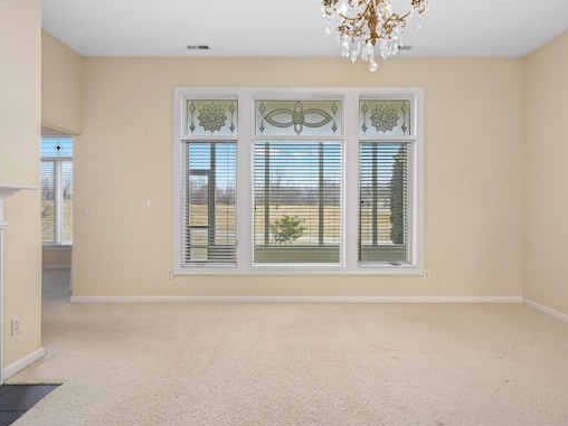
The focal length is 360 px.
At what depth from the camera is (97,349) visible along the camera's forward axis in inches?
122

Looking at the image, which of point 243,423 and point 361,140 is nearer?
point 243,423

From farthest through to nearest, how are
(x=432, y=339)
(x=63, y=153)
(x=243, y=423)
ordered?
1. (x=63, y=153)
2. (x=432, y=339)
3. (x=243, y=423)

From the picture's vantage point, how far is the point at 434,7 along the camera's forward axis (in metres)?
3.17

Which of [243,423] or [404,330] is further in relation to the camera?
[404,330]

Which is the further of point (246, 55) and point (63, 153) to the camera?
point (63, 153)

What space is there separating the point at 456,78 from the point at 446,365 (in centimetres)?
337

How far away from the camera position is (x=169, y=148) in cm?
450

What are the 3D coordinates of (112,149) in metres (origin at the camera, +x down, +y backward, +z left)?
(-0.78, -4.54, 2.08)

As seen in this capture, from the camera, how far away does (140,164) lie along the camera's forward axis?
14.8ft

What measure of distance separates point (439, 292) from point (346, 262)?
123 centimetres

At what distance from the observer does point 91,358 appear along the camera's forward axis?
9.57 feet

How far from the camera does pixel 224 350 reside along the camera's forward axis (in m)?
2.98

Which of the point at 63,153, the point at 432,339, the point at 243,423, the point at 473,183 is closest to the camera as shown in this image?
the point at 243,423

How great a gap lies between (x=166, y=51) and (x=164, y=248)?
2.35 meters

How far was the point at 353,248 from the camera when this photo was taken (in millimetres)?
4368

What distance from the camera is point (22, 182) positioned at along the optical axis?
273 centimetres

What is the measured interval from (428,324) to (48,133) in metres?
7.00

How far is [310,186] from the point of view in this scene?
14.7 ft

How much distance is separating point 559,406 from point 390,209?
271 cm

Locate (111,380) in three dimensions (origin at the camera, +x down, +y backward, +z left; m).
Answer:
(1.15, -2.53, 1.17)

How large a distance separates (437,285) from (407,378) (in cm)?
218

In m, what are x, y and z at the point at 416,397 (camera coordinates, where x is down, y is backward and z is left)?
(1.15, -2.15, -0.83)
